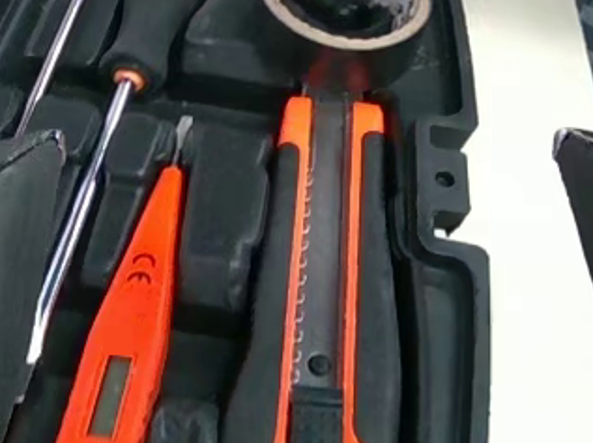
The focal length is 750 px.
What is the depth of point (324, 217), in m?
0.185
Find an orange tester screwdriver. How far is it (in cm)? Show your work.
Location: (122, 359)
Opposite edges: (90, 332), (165, 355)
Apparent span = sqrt((165 - 90)**2 + (355 - 332)**2) = 78 px
Physical span ~ 1.7 cm
Distance = focal length * physical span / apparent span = 750 * 1.7 / 78 = 16.3 cm
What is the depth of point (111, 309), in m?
0.164
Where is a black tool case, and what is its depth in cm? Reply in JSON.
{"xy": [448, 204], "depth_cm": 18.2}
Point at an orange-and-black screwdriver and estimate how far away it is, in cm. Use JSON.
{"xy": [158, 2], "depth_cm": 22.3}
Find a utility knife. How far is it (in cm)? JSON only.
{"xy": [328, 286], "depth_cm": 17.3}
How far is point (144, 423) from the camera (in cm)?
15.1
